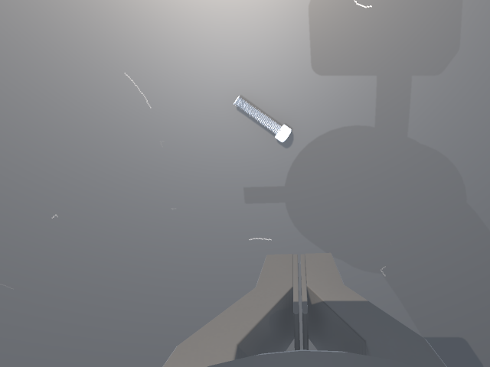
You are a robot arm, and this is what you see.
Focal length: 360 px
- Give me the in-plane correction for aiming the gripper at point column 67, row 30.
A. 0.119 m left; 0.076 m up B. 0.119 m left; 0.076 m down C. 0.119 m right; 0.076 m up D. 0.119 m right; 0.076 m down
- A.
- How far forward, along the gripper's axis, is the bolt from the tips of the jaws?
A. 0.168 m B. 0.065 m C. 0.040 m D. 0.104 m
- D.
- How far is the bolt from the tool's pointing line, up or down, in the wrist camera image?
A. 0.030 m up B. 0.030 m down
- A.
- Looking at this frame, should the TCP go left to align with the bolt?
A. Yes B. No
- A.
- how far is the hand from point column 239, row 51 at the finger tips
A. 0.132 m B. 0.026 m C. 0.077 m D. 0.045 m
- A.
- how far left-right is point column 359, row 271 relative to the hand
A. 0.043 m right B. 0.043 m left
- A.
- Forward gap along the gripper's axis between gripper tips and point column 67, row 30?
A. 0.070 m B. 0.110 m C. 0.044 m
- B.
